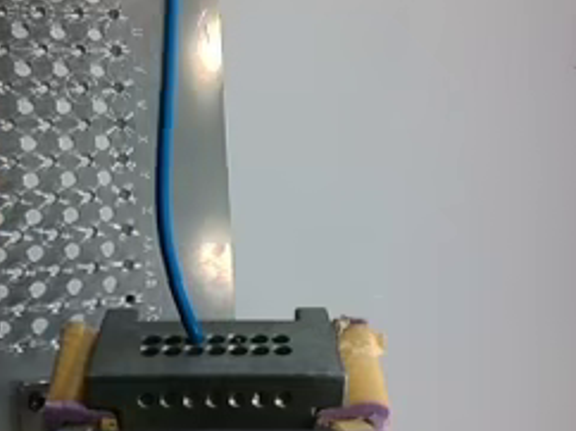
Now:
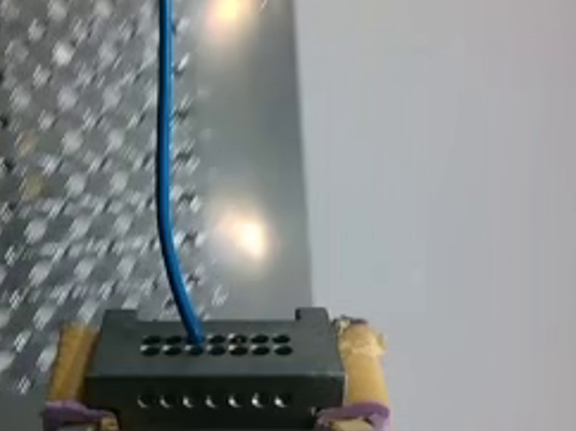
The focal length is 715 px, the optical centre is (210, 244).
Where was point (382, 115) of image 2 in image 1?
[299, 130]
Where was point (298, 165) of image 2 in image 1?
[224, 169]
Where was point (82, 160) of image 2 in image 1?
[36, 161]
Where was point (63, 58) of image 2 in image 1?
[21, 76]
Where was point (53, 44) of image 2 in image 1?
[14, 64]
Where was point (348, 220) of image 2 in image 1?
[270, 219]
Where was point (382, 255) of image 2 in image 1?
[301, 251]
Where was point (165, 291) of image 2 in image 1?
[107, 274]
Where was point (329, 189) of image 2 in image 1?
[253, 192]
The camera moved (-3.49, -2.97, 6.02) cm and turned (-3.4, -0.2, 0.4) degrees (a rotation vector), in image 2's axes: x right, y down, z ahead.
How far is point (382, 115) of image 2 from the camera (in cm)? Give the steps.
Match in image 1: (299, 130)
Lens distortion: small
With the camera's turn undone = (299, 130) rotated by (3.4, 0.2, -0.4) degrees = (302, 85)
Disparity in x = 302 - 382 = -80 px
Pixels from centre = 302 - 210 = 92 px
Depth = (focal length * move right - pixels from centre * move ahead) / disparity = (715 * (-3.49) - 92 * 6.02) / (-80) = (-2495.35 - 553.84) / (-80) = -3049.19 / (-80) = 38.1 cm
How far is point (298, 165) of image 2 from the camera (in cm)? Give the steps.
Match in image 1: (224, 169)
Lens distortion: small
With the camera's turn undone = (224, 169) rotated by (3.4, 0.2, -0.4) degrees = (226, 126)
Disparity in x = 226 - 298 = -72 px
Pixels from centre = 226 - 210 = 16 px
Depth = (focal length * move right - pixels from centre * move ahead) / disparity = (715 * (-3.49) - 16 * 6.02) / (-72) = (-2495.35 - 96.32) / (-72) = -2591.67 / (-72) = 36.0 cm
